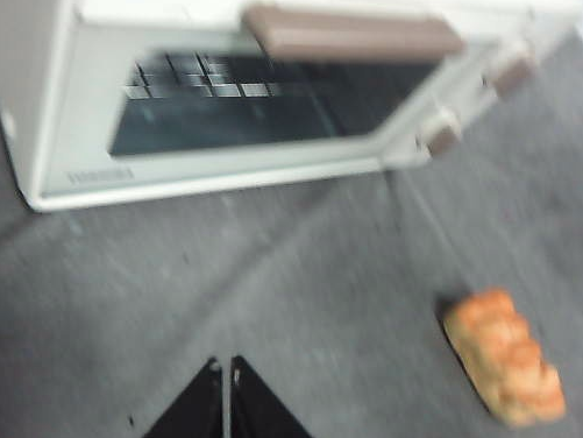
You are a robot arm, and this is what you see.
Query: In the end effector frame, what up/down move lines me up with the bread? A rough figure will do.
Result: A correction of 148 millimeters down.
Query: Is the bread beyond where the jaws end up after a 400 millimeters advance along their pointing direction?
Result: No.
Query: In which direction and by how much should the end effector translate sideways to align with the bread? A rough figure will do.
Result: Just about 212 millimeters right.
